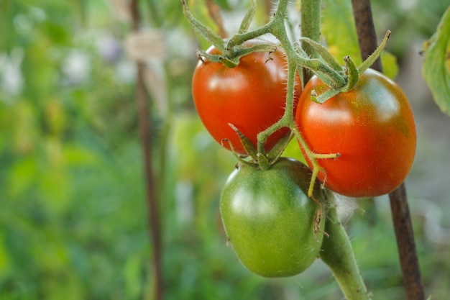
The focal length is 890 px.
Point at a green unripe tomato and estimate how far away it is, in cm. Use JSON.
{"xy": [273, 218], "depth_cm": 41.6}
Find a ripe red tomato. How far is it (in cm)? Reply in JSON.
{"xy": [360, 135], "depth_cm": 39.3}
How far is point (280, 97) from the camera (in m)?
0.429
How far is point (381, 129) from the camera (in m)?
0.393
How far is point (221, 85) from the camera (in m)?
0.426
